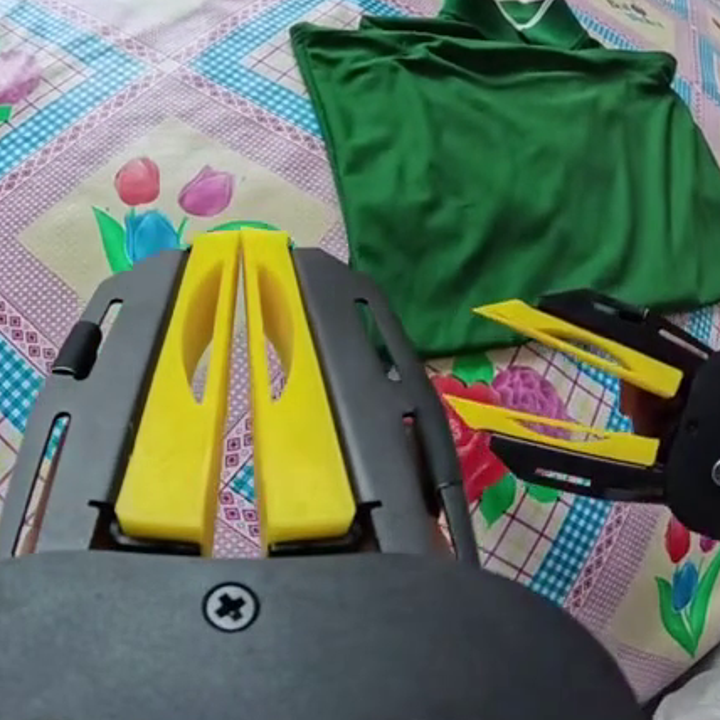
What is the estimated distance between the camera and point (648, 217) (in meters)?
0.439

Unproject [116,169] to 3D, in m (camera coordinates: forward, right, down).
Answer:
(0.304, -0.183, -0.142)

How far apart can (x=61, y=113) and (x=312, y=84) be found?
0.226 metres

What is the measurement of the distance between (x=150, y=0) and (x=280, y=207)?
299 mm

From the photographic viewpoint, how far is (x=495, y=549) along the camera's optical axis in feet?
1.019

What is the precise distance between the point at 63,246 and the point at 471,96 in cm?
39.5

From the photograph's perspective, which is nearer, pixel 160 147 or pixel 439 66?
pixel 160 147

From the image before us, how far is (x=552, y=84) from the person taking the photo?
1.491ft

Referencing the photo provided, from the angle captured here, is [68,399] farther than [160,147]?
No

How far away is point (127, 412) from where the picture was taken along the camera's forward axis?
0.074m

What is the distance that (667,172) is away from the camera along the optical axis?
47.0 centimetres

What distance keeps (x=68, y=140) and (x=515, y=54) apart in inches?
18.37

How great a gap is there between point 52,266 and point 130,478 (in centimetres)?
28.0

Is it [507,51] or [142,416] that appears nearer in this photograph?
[142,416]

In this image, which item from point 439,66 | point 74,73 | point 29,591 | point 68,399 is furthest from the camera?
point 439,66

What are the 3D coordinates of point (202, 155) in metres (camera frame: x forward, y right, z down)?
(0.327, -0.120, -0.158)

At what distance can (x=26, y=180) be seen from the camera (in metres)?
0.280

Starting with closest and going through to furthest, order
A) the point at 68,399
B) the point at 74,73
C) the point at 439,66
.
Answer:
the point at 68,399 → the point at 74,73 → the point at 439,66

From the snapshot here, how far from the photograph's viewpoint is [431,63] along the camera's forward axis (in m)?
0.404

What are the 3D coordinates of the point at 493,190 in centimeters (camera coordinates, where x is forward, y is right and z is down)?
(38.3, 11.9, -13.7)

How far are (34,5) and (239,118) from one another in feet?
0.964

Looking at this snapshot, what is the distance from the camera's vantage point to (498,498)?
0.322 m

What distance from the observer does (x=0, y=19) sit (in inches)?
11.91
